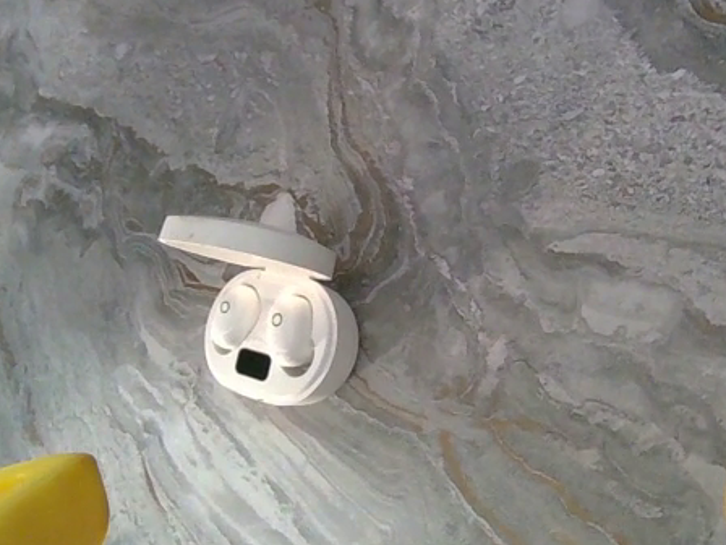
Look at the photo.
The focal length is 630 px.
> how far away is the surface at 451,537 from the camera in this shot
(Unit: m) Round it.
0.17 m
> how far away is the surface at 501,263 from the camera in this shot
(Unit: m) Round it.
0.18 m
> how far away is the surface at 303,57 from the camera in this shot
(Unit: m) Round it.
0.25 m
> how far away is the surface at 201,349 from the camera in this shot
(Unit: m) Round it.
0.25 m
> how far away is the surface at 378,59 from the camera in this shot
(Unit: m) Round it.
0.23 m
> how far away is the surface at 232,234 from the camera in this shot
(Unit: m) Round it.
0.17 m
